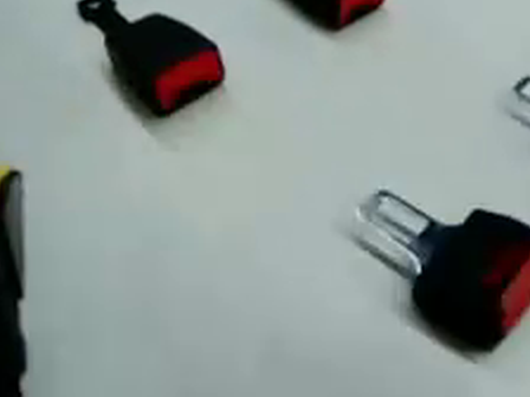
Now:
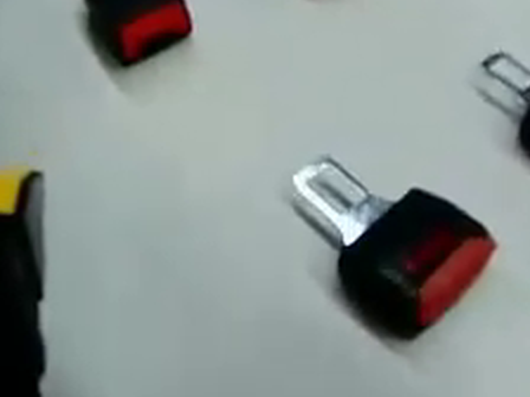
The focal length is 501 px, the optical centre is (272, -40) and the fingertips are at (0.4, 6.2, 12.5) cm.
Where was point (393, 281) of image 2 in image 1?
[468, 300]
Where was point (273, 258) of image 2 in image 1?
[336, 290]
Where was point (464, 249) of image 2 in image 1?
out of view
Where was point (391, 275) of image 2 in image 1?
[465, 295]
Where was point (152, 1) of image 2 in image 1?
[183, 49]
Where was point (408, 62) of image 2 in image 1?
[440, 93]
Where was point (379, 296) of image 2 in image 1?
[455, 315]
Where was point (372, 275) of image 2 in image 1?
[446, 297]
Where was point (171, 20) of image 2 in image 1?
[205, 67]
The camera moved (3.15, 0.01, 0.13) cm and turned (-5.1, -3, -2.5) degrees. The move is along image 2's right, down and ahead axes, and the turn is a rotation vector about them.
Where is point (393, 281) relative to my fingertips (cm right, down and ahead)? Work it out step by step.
Match in image 1: (468, 300)
Lens distortion: too large to triangulate
Estimated depth ≈ 14.4 cm
Right of the camera ≈ 4.2 cm
Down from the camera ≈ 11.2 cm
Offset = (right, down, depth) − fingertips = (4.2, 11.2, 14.4) − (0.4, 6.2, 12.5) = (3.8, 5.0, 1.9) cm
Between the fingers? no
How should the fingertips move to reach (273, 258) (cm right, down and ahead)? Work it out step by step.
Match in image 1: (336, 290)
Lens distortion: too large to triangulate
Estimated depth ≈ 18.0 cm
Right of the camera ≈ 0.0 cm
Down from the camera ≈ 12.3 cm
Offset = (right, down, depth) − fingertips = (0.0, 12.3, 18.0) − (0.4, 6.2, 12.5) = (-0.4, 6.1, 5.5) cm
Between the fingers? no
